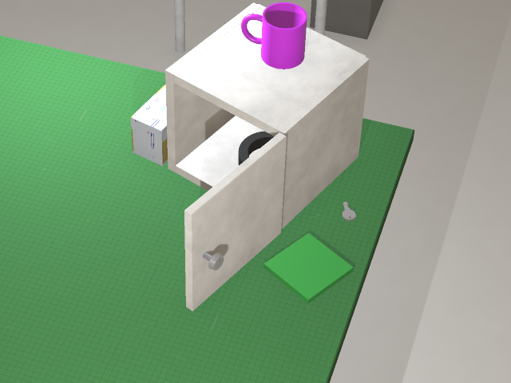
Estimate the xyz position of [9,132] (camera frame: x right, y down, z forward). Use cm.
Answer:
(-44.0, -10.5, 233.8)

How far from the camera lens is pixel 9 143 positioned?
2319mm

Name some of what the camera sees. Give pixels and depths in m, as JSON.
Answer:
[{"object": "tile", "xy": [308, 267], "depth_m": 2.116}, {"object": "key", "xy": [348, 212], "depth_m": 2.215}]

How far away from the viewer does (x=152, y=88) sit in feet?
7.98

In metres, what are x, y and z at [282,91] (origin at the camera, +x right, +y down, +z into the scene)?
(0.043, -0.160, 2.098)

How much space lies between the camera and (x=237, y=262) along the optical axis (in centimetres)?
210.0

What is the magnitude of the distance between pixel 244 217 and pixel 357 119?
0.32 metres

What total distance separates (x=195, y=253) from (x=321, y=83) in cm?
36.4

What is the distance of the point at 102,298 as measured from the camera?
2.07m

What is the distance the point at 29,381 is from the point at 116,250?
11.36 inches

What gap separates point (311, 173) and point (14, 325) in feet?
1.79

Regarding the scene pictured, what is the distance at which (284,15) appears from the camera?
214.6 centimetres

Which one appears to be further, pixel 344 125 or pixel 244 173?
pixel 344 125

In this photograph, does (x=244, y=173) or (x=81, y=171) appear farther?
(x=81, y=171)

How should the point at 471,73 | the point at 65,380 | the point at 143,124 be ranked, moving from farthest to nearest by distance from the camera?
1. the point at 471,73
2. the point at 143,124
3. the point at 65,380

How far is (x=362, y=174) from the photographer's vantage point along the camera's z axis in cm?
228.7

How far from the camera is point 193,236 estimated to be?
6.354 feet

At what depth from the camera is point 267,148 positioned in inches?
78.87
